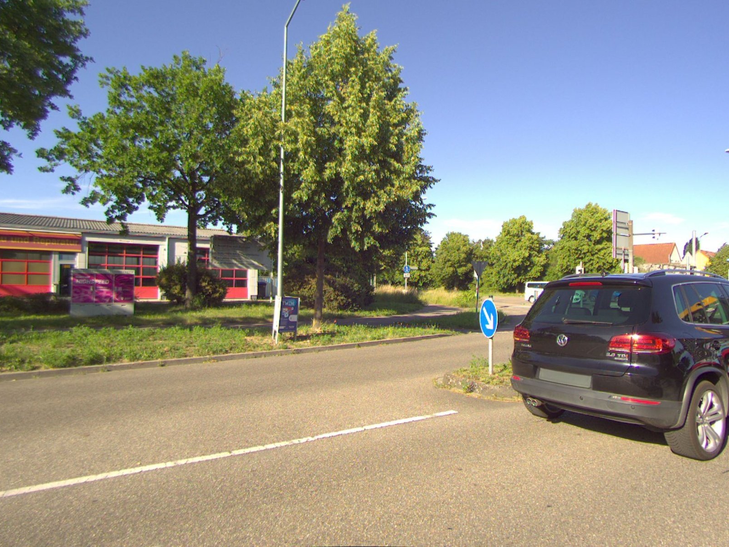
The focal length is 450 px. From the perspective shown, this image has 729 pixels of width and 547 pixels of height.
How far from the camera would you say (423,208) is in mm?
14089

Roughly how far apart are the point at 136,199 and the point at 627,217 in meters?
32.4

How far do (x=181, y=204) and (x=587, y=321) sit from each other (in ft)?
59.8

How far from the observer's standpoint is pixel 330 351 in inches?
415

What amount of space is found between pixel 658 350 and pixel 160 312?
1681cm

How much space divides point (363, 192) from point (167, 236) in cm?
2154

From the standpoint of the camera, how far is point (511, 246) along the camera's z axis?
68207mm

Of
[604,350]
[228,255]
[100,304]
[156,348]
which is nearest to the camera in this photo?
[604,350]

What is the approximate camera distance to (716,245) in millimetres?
59891

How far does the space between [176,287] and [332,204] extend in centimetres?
928

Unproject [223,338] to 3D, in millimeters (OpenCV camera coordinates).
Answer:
(-3376, 1482, 10711)

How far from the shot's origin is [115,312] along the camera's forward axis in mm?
16376

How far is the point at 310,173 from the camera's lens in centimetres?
1173

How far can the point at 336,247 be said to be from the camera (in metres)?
15.4

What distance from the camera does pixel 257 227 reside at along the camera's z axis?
12.3m

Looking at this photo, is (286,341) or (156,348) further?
(286,341)

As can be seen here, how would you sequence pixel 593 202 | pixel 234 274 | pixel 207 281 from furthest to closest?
1. pixel 593 202
2. pixel 234 274
3. pixel 207 281

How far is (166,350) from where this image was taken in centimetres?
959

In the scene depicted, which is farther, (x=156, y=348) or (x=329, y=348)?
(x=329, y=348)

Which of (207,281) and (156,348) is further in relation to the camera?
(207,281)

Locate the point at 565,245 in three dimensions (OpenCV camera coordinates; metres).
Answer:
(27.60, -3.73, 61.83)

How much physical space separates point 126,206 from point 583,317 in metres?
21.4

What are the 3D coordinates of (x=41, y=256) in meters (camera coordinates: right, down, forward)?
(-18.70, -0.95, 25.92)
